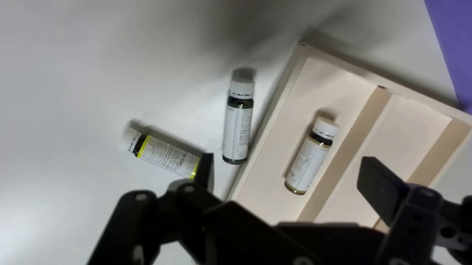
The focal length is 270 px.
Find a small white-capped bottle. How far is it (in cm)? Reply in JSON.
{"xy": [309, 160], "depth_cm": 25.5}
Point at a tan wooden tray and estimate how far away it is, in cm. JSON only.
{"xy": [272, 205], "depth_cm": 30.1}
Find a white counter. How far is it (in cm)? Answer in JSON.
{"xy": [92, 81], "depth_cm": 24.4}
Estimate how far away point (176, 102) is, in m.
0.253
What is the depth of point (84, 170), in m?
0.279
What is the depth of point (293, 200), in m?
0.299
